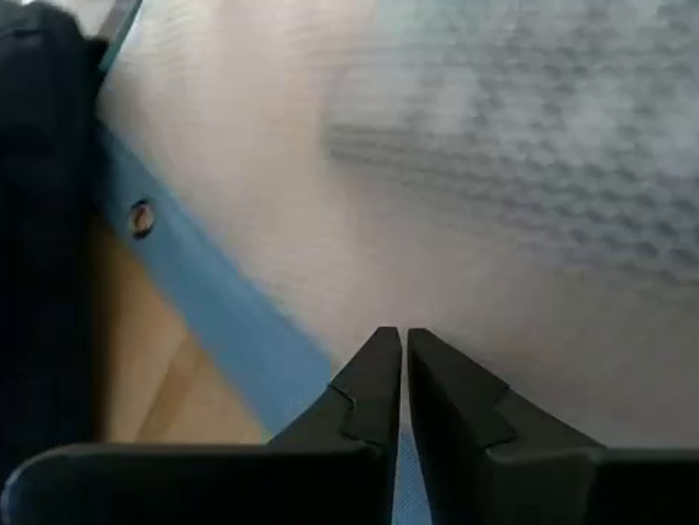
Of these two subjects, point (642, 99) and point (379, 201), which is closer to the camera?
point (642, 99)

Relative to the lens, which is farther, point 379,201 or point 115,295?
point 115,295

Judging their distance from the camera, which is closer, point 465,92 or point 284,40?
point 465,92

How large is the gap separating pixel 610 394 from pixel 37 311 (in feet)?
0.54

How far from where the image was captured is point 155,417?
145 millimetres

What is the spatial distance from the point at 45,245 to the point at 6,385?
45mm

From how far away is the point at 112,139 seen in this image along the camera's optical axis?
180 millimetres

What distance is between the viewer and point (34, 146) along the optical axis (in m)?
0.16

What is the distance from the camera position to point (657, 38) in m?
0.10

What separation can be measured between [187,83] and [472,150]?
0.355 ft

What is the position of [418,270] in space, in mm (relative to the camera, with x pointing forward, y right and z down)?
(113, 17, 2)

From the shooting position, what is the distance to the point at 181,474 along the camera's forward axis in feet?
0.11

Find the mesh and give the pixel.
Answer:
(573,191)

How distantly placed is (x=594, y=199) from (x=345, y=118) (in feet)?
0.22

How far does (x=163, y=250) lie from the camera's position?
0.513 feet

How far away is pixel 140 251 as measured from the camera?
16.2 cm

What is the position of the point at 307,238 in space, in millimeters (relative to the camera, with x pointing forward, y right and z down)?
(130, -11, -7)

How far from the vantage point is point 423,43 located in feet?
0.41
